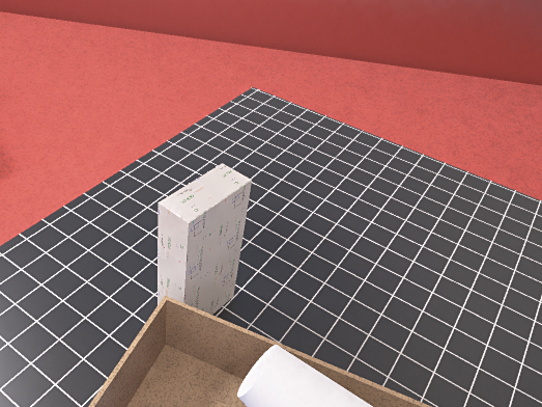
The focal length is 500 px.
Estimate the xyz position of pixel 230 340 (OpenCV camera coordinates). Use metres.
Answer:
(-0.038, 0.126, 0.462)

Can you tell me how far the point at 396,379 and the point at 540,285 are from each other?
259 millimetres

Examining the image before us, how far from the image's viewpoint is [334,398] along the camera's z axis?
0.380 metres

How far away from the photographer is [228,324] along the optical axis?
1.482ft

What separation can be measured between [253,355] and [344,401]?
10.7cm

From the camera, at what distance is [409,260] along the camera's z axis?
667mm

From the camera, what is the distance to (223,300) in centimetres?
55.3

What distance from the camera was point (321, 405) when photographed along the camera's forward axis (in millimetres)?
372

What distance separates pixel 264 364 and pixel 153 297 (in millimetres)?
208

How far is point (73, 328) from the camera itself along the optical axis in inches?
19.84

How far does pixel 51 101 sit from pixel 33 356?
7.823 feet

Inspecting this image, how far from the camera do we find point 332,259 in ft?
2.119

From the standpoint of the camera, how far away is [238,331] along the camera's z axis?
45.0 centimetres

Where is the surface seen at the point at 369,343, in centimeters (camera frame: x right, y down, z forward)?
(10.4, 15.0, 55.6)

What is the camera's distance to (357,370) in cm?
52.7

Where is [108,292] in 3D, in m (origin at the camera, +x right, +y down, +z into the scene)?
(-0.183, 0.100, 0.547)
